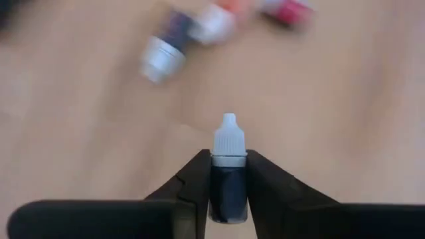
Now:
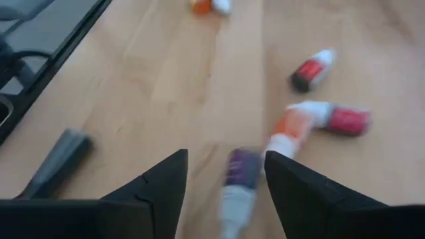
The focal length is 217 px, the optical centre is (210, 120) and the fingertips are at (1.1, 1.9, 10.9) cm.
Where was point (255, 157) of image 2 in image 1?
[190, 21]
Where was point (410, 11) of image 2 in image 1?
out of view
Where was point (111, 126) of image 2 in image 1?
out of view
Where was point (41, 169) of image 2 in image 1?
out of view
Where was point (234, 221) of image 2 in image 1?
[158, 68]
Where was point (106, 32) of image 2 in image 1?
out of view
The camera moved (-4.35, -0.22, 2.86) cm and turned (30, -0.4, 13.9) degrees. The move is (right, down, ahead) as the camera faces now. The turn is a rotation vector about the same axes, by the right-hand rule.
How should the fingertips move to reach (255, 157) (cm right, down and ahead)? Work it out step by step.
Same point in image 1: (190, 21)
Lens distortion: small
Without the rotation = (190, 21) rotated by (-30, 0.4, -13.9) degrees = (185, 147)
Disparity in x = 185 - 255 = -70 px
Pixels from centre = 185 - 210 = -25 px
Depth = (focal length * move right - pixels from centre * move ahead) / disparity = (217 * (-4.35) - (-25) * 2.86) / (-70) = (-943.95 - (-71.5)) / (-70) = -872.45 / (-70) = 12.5 cm
Right of the camera = (x - centre x) * depth / focal length = (255 - 210) * 12.5 / 217 = 2.6 cm
Down from the camera = (y - centre y) * depth / focal length = (157 - 120) * 12.5 / 217 = 2.1 cm
From the fingertips = (right, down, depth) - fingertips = (2.6, 2.1, 12.5) - (1.1, 1.9, 10.9) = (1.5, 0.2, 1.6) cm
Between the fingers? maybe
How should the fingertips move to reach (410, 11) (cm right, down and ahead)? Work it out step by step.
Same point in image 1: out of view, so can't triangulate
Depth ≈ 22.7 cm
Right of the camera ≈ 21.1 cm
Down from the camera ≈ -11.6 cm
From the fingertips = (right, down, depth) - fingertips = (21.1, -11.6, 22.7) - (1.1, 1.9, 10.9) = (20.0, -13.5, 11.8) cm
Between the fingers? no
